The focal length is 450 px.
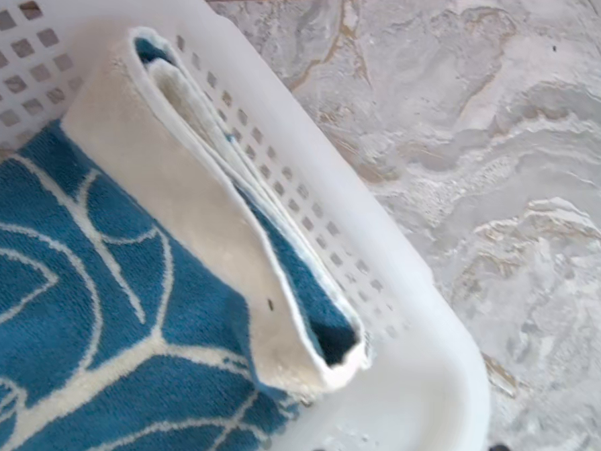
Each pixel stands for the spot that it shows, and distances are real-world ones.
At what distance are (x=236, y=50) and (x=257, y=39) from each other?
133mm

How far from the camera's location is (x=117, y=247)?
0.253 meters

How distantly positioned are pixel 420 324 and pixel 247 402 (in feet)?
0.332

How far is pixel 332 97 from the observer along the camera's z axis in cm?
32.4

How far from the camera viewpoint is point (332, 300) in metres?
0.205

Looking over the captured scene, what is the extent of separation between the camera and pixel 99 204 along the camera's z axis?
255mm

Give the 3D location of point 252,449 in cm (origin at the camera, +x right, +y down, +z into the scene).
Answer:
(-2.1, 10.5, 24.1)

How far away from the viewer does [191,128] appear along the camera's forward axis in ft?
0.667

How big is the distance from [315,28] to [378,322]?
0.221 meters

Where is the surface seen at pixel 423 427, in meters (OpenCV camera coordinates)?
(0.052, 0.079, 0.184)

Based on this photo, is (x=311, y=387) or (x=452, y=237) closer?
(x=311, y=387)

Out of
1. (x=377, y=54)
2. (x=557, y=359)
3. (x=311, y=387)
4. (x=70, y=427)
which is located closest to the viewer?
(x=311, y=387)

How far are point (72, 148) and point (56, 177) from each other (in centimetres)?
1.5

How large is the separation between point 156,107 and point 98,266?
89 mm

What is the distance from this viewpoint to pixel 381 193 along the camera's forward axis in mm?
310

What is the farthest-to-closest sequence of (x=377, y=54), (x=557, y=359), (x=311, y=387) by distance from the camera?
1. (x=377, y=54)
2. (x=557, y=359)
3. (x=311, y=387)

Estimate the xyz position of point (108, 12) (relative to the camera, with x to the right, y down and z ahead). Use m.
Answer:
(-0.078, -0.086, 0.217)

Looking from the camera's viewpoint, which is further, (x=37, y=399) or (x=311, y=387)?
(x=37, y=399)

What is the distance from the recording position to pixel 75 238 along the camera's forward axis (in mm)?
252

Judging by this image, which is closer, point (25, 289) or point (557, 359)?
point (25, 289)

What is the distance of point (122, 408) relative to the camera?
0.236m

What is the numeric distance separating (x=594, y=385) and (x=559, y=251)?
0.095 m

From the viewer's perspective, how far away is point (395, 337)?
202mm
